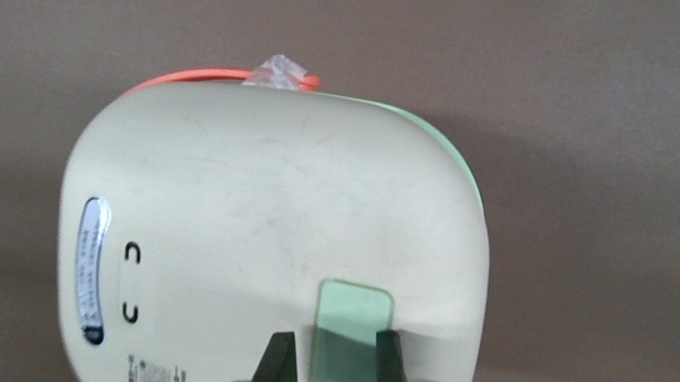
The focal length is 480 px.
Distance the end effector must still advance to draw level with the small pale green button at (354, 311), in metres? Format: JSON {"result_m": 0.006}
